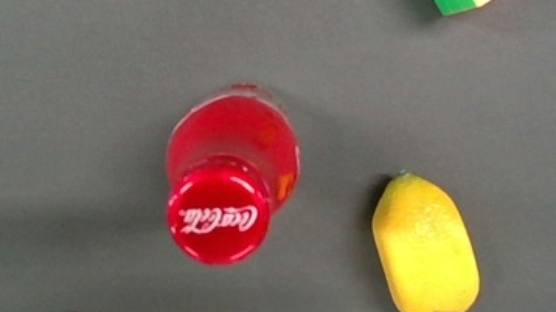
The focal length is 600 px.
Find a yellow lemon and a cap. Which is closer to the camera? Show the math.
Yellow lemon: at (420, 230), depth ≈ 30.3 cm
Cap: at (219, 202), depth ≈ 15.5 cm
Compare the depths: 15.5 < 30.3
Closer to the camera: cap
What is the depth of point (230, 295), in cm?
35.0
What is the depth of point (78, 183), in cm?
33.8
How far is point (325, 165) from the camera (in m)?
0.343
